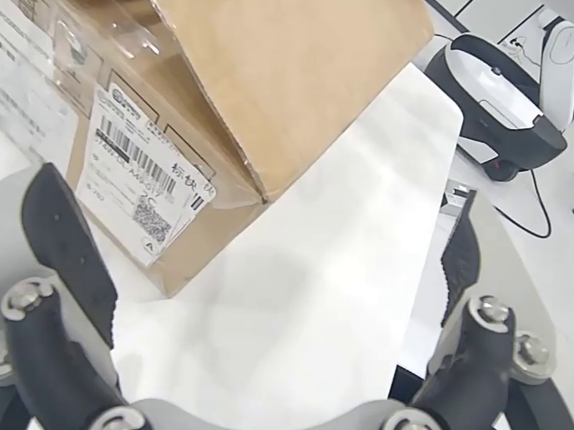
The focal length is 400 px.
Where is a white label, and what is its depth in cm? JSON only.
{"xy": [140, 187], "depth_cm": 22.7}
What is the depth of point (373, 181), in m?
0.49
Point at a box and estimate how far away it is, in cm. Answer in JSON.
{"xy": [177, 37], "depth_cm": 16.6}
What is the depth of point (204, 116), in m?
0.18
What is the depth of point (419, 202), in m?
0.51
